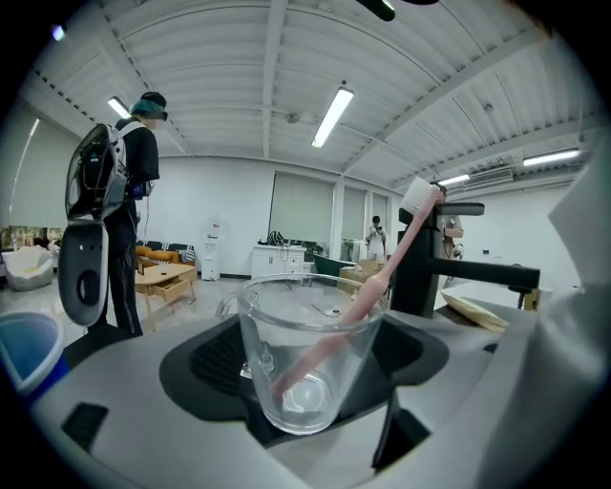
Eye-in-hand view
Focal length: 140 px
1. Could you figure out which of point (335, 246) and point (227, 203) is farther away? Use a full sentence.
Of the two, point (335, 246) and point (227, 203), the farther is point (335, 246).
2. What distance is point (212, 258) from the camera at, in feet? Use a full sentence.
Seen from the camera, point (212, 258) lies at a depth of 8.3 feet.
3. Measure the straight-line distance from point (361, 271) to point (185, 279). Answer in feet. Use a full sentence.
Measured in 3D, the distance from point (361, 271) to point (185, 279) is 8.7 feet.
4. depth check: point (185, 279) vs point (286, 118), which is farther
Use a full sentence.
Between point (185, 279) and point (286, 118), the one lying at greater depth is point (286, 118).
